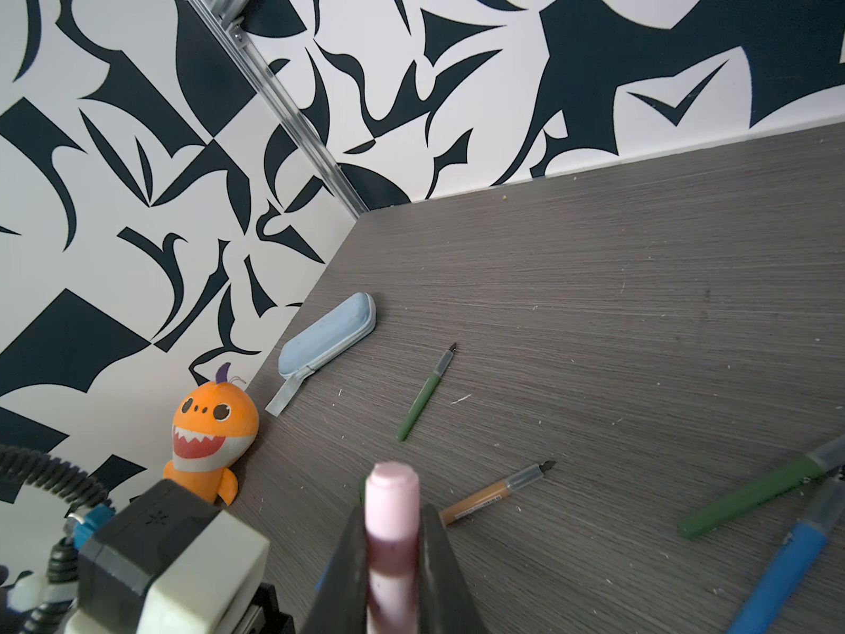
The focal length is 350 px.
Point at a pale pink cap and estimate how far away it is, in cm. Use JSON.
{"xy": [392, 483], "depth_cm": 8.7}
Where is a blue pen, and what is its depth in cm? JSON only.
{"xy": [807, 538], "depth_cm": 19.1}
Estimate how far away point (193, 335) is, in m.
0.64
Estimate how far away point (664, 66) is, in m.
0.38
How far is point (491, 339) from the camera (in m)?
0.40
